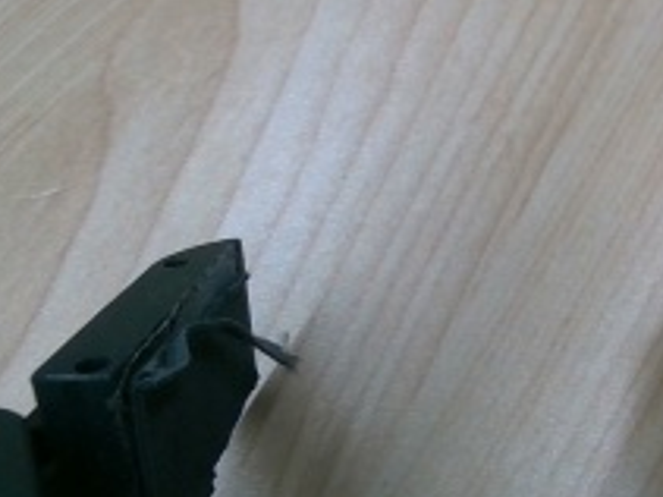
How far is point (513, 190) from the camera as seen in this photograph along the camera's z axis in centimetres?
11.4

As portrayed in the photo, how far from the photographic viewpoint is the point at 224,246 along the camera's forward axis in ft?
0.311

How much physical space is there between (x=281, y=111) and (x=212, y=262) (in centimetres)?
4.8

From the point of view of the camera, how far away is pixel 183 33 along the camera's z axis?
14.1cm

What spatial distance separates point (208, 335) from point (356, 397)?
0.096 ft

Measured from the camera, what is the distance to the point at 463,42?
5.11 inches

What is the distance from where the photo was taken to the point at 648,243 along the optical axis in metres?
0.106

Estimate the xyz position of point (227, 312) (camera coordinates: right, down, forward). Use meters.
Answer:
(-0.013, 0.008, 0.090)

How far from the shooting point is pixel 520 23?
13.0cm

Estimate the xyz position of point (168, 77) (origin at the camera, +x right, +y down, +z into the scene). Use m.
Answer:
(-0.030, -0.032, 0.137)

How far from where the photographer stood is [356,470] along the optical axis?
0.323ft

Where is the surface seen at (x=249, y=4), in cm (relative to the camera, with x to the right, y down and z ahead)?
(-1.5, -4.8, 14.2)

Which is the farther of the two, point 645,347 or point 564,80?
point 564,80

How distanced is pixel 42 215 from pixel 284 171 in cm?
4.2

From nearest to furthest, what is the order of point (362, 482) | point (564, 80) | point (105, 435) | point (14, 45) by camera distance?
point (105, 435), point (362, 482), point (564, 80), point (14, 45)

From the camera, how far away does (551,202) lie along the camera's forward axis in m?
0.112

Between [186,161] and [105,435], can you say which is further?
[186,161]

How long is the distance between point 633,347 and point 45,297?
0.095m

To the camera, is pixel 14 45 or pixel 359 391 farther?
pixel 14 45

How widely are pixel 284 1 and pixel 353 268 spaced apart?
6.0cm

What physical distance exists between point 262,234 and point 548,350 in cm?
5.1

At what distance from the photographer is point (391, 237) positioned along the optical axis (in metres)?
0.114

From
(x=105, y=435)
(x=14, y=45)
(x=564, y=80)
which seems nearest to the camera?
(x=105, y=435)
